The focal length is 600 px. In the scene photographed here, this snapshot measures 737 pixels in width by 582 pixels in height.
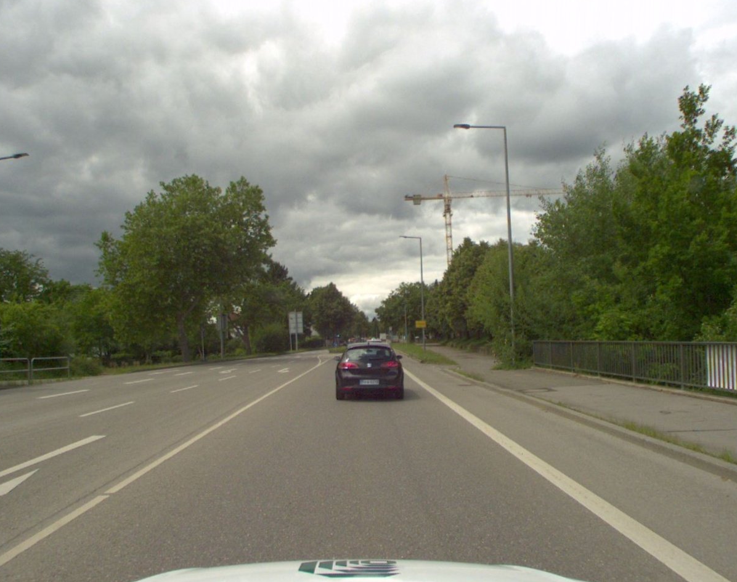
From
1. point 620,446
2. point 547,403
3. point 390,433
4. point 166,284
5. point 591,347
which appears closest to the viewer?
point 620,446

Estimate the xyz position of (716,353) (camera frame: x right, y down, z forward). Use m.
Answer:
(6.57, 1.19, 11.60)

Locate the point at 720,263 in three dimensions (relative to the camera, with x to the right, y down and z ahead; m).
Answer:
(10.03, -0.72, 17.72)

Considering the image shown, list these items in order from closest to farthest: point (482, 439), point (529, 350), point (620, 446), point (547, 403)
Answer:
point (620, 446), point (482, 439), point (547, 403), point (529, 350)

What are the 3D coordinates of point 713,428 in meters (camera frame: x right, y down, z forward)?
(4.76, 1.91, 8.41)

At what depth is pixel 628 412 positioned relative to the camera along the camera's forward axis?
405 inches

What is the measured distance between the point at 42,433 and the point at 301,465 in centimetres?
562

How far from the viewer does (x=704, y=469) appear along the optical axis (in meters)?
6.52

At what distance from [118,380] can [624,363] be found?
2038 centimetres

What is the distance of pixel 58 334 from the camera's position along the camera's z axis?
30.8 metres

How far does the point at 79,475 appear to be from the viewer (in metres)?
6.70

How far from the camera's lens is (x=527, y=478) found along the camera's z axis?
6360 mm

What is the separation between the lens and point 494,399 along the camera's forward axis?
14.4 meters

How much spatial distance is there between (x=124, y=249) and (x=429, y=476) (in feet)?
128

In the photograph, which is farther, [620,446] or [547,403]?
[547,403]

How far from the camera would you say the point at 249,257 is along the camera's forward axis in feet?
157

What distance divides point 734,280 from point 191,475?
15.5m

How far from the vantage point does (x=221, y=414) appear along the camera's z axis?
12.4m

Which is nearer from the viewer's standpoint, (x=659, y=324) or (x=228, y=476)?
(x=228, y=476)

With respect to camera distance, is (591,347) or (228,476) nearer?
(228,476)

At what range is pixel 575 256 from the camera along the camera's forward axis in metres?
21.8

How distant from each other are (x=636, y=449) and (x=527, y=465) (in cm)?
183

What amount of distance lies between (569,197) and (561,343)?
5557 mm
